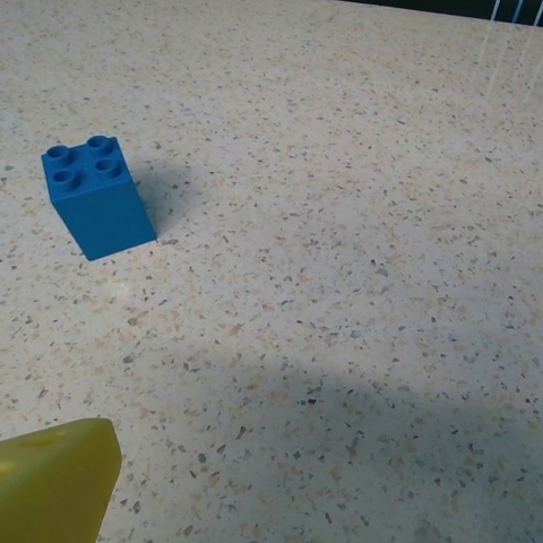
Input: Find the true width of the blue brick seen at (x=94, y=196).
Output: ~3.2 centimeters
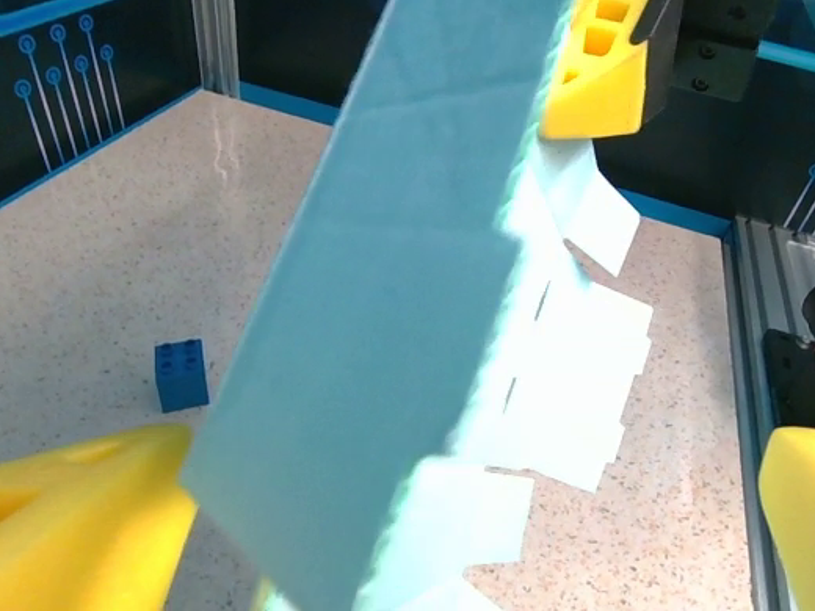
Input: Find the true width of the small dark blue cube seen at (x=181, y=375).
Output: ~3.2 centimeters
